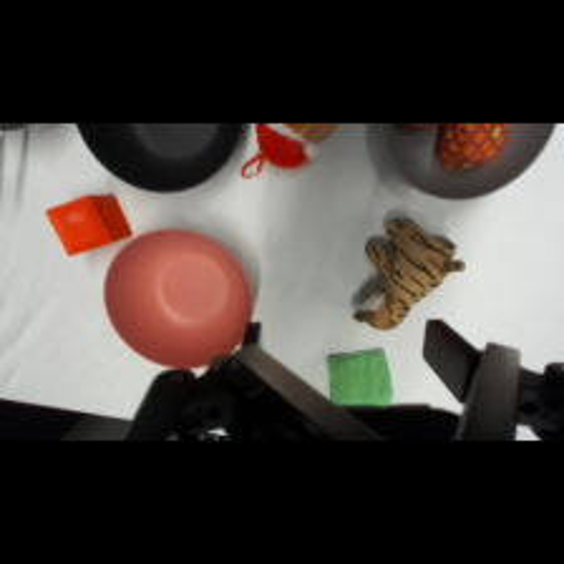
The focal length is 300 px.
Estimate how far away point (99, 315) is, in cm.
42.8
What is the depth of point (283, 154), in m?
0.322
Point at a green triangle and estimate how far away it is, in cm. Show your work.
Pixel: (361, 376)
Opposite edges: (331, 377), (391, 377)
Span in pixels = 391 - 331 = 60 px
Physical span: about 8.3 cm
Depth = focal length * physical span / span in pixels = 300 * 8.3 / 60 = 41.5 cm
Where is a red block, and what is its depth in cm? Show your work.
Pixel: (89, 222)
Opposite edges: (79, 200), (99, 249)
Span in pixels = sqrt((99 - 79)^2 + (249 - 200)^2) = 53 px
Physical span: about 5.6 cm
Depth = focal length * physical span / span in pixels = 300 * 5.6 / 53 = 31.7 cm
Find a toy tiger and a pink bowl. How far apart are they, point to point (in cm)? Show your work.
Toy tiger: at (406, 270), depth: about 33.7 cm
Pink bowl: at (177, 298), depth: about 41.3 cm
Offset across the image: about 28.2 cm
Depth offset = 41.3 - 33.7 = 7.6 cm
Distance = sqrt(offset across the image^2 + depth offset^2) = sqrt(28.2^2 + 7.6^2) = 29.2 cm
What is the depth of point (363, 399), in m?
0.408
